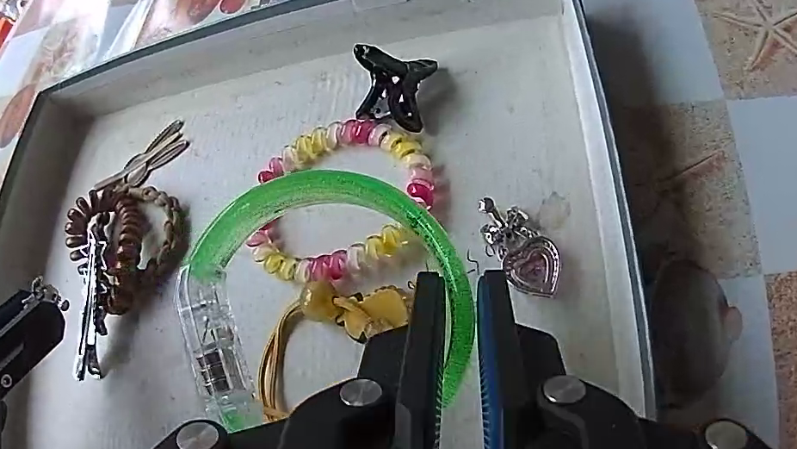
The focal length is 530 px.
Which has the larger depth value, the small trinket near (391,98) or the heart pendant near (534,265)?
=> The small trinket
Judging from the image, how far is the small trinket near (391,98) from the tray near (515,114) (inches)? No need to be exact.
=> Roughly 2 in
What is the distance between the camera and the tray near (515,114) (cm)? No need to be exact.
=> Roughly 19 cm
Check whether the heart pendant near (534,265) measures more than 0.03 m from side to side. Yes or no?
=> No
